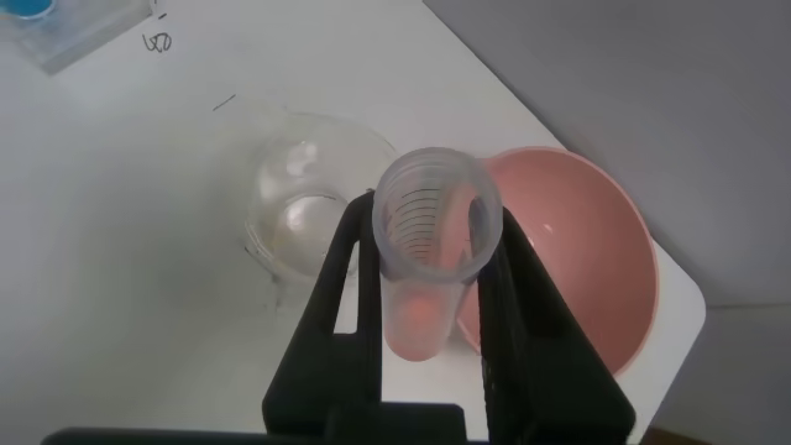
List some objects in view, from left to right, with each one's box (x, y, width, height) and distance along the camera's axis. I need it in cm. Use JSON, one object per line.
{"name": "clear container", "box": [1, 0, 151, 74], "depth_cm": 25.3}
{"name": "clear container", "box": [245, 112, 152, 174], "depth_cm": 29.1}
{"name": "pink bowl", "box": [457, 147, 201, 228], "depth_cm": 29.0}

